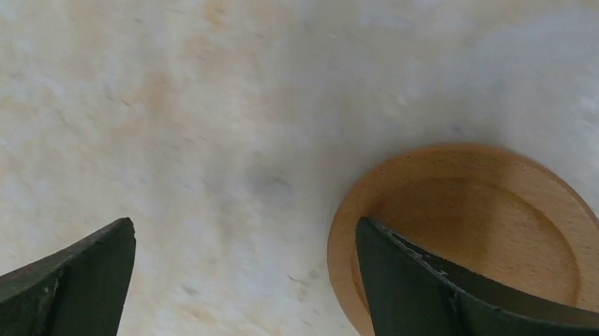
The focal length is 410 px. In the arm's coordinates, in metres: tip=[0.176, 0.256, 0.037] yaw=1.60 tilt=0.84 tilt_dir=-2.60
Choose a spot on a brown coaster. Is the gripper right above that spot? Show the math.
Brown coaster: at (473, 200)
Going straight down, the gripper lands at: (277, 210)
Gap right in the picture: about 0.073 m
Gap up in the picture: about 0.013 m
Picture right, in the arm's axes = (cos(yaw), sin(yaw)) = (cos(1.60), sin(1.60)) = (-0.029, 1.000)
Picture up, in the arm's axes = (-sin(yaw), cos(yaw)) = (-1.000, -0.029)
Move = gap right * picture right + gap up * picture up = 0.073 * (-0.029, 1.000) + 0.013 * (-1.000, -0.029) = (-0.015, 0.073) m
Target = tip + move = (0.176, 0.256) + (-0.015, 0.073) = (0.161, 0.329) m
Distance to move = sqrt((-0.015)^2 + 0.073^2) = 0.075 m
Lined up (within 0.02 m)? 0.075 >= 0.02, so no
